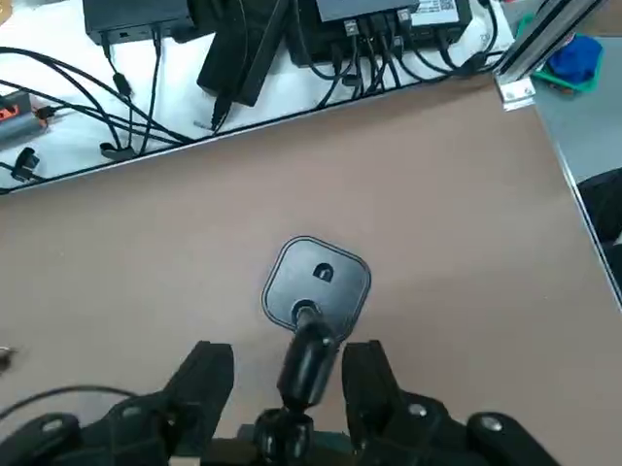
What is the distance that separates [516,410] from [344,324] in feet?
0.833

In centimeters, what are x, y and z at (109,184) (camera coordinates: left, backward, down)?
(28.1, -51.3, -7.2)

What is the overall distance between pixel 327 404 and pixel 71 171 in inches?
18.47

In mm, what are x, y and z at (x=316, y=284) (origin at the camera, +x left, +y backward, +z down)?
(-3, -485, 62)

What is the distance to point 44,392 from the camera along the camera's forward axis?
46.5 centimetres

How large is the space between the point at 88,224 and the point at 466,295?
518mm

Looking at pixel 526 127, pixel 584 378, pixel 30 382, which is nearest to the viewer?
pixel 30 382

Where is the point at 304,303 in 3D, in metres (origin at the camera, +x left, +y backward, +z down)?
(0.012, -0.482, 0.085)

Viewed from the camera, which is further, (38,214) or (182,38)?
(182,38)

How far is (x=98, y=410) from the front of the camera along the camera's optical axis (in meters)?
0.465

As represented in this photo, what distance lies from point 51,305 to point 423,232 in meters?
0.501

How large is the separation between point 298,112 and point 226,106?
0.341ft

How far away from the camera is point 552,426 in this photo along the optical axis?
486mm

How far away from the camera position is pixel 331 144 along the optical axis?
53.7 centimetres

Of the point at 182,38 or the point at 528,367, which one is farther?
the point at 182,38

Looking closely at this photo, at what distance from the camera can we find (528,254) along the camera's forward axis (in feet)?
1.714

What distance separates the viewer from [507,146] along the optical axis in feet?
1.798

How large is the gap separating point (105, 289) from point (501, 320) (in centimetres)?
53.0

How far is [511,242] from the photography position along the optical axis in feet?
1.719

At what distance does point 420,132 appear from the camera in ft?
1.789

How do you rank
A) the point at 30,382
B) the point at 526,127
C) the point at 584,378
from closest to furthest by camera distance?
the point at 30,382
the point at 584,378
the point at 526,127

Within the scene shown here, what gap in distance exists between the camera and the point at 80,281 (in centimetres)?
49.0
